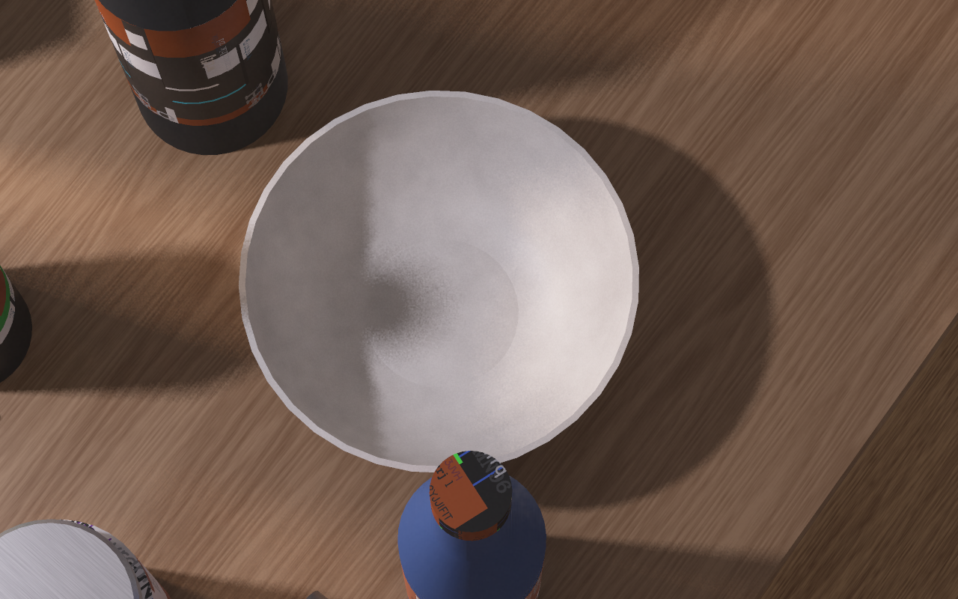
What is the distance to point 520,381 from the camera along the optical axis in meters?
1.02

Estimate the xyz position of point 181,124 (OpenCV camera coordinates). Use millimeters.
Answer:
(-142, -83, 1026)

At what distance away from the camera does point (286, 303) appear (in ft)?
3.32

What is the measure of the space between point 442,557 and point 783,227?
30.5 cm

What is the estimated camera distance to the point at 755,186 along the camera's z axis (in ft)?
3.47

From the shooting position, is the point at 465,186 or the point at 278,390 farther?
the point at 465,186

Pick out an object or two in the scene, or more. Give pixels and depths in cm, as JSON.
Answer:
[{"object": "bottle", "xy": [471, 534], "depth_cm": 77.8}]

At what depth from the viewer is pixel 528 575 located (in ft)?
2.81

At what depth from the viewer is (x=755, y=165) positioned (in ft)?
3.48

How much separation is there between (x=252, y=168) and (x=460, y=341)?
137 millimetres

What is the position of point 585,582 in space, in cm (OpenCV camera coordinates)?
(5.0, 13.1, 100.1)

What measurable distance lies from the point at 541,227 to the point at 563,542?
5.95 inches

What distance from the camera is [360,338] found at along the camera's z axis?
1.03 metres

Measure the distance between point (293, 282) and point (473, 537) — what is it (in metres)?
0.27

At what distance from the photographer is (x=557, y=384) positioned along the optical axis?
1.00 meters

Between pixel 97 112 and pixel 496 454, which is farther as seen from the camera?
pixel 97 112

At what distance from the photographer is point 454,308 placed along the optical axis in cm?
103.5

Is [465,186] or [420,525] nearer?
[420,525]
